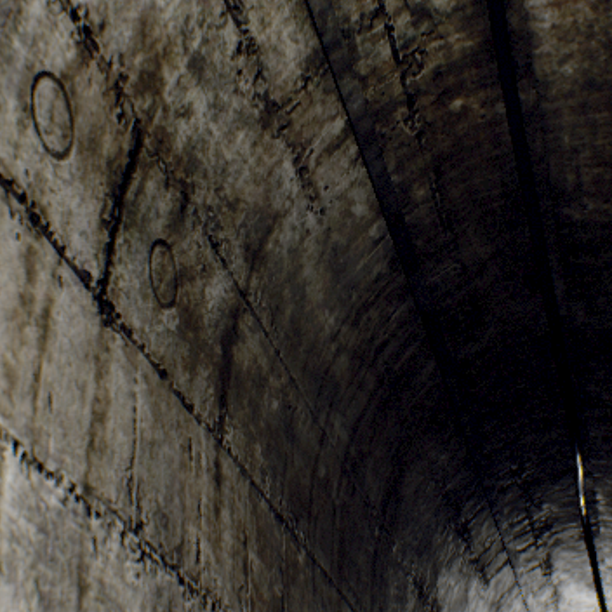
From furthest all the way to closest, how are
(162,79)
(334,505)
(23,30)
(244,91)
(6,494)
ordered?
(334,505)
(244,91)
(162,79)
(23,30)
(6,494)

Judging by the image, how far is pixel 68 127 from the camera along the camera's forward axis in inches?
38.3

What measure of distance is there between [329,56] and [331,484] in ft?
3.84

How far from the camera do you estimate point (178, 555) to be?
1.10m

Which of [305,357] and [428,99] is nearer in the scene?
[428,99]

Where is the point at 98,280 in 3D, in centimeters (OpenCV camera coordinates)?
(-35, -5, 101)

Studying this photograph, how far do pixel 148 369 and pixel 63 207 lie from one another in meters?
0.33

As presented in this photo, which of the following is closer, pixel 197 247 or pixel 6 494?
pixel 6 494

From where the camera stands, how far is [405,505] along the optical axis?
2013 millimetres

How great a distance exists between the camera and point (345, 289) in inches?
59.7

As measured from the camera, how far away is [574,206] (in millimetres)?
1448

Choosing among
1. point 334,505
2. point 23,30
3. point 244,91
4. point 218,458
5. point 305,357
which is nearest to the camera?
point 23,30

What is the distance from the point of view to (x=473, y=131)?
135 centimetres

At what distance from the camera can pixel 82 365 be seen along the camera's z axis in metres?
0.97

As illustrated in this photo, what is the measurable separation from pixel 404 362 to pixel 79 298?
104 cm

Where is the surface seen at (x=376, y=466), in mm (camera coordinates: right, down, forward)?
(243, 526, 1843)

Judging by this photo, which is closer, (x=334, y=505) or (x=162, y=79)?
(x=162, y=79)

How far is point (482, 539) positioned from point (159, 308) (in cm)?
195

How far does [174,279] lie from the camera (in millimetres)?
1166

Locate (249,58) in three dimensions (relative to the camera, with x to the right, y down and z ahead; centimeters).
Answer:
(-11, -52, 116)

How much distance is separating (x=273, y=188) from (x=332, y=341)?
1.56 ft

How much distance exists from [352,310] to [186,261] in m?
0.54

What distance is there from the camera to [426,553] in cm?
220
